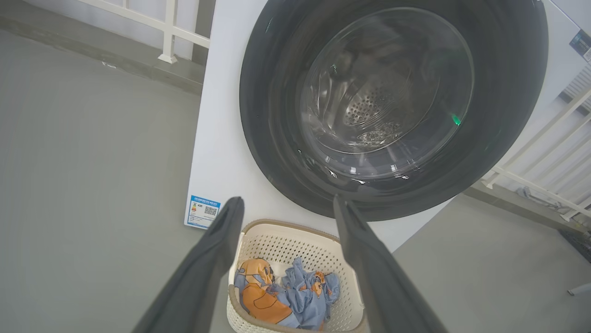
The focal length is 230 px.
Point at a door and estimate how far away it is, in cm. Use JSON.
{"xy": [268, 138], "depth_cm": 38.7}
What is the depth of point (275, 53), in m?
0.31
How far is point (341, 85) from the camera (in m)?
0.42
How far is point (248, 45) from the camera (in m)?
0.31
